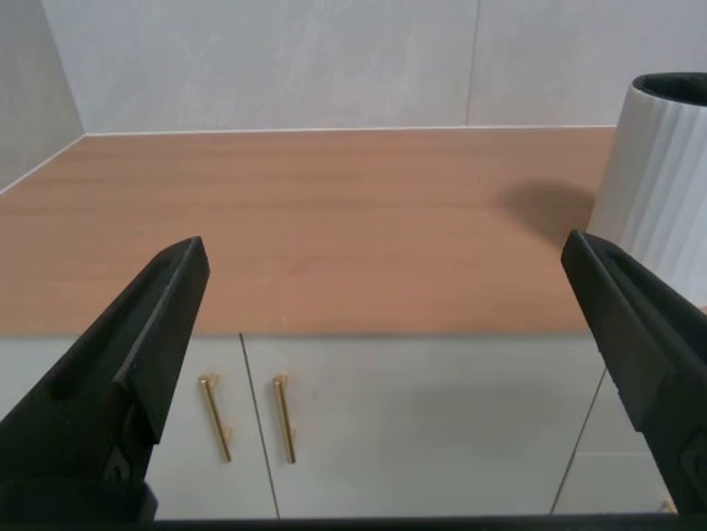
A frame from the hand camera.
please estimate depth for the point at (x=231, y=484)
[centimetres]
66.1 cm
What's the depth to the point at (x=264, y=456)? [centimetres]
61.8 cm
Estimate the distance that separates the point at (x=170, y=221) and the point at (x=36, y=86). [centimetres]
42.0 cm
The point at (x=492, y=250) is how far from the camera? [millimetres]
566 mm
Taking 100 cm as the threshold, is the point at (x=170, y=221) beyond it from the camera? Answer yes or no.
No
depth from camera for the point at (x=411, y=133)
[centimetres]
92.6 cm
